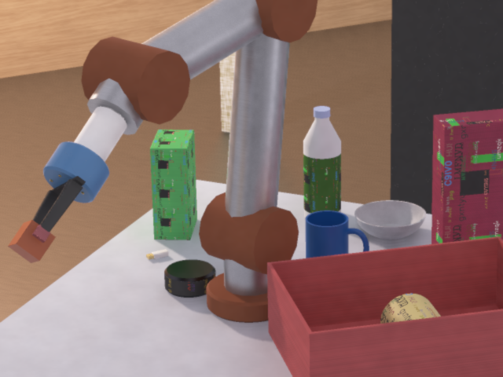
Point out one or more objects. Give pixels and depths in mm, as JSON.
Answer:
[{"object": "block", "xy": [30, 243], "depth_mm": 2491}, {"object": "box", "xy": [174, 184], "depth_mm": 3138}]

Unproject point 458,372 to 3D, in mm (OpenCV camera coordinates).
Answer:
(302, 269, 2619)

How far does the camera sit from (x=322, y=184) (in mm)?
3210

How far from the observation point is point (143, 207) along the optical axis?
493.2 cm

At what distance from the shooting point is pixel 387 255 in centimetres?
281.4

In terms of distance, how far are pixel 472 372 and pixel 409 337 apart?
4.70 inches

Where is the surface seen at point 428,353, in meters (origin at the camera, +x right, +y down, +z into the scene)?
(0.256, 0.239, 2.596)

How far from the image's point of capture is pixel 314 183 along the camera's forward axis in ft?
10.542

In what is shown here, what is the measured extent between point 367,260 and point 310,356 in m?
0.302

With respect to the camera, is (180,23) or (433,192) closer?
(180,23)

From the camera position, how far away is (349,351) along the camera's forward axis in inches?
101.00

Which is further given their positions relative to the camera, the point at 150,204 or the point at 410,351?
the point at 150,204

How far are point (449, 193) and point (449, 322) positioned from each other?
0.375 m

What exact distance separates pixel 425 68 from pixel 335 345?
5.342 ft

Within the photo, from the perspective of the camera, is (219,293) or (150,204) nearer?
(219,293)

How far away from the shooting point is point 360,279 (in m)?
2.818

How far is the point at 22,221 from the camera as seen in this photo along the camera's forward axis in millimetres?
4860

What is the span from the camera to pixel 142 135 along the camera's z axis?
548.3 centimetres
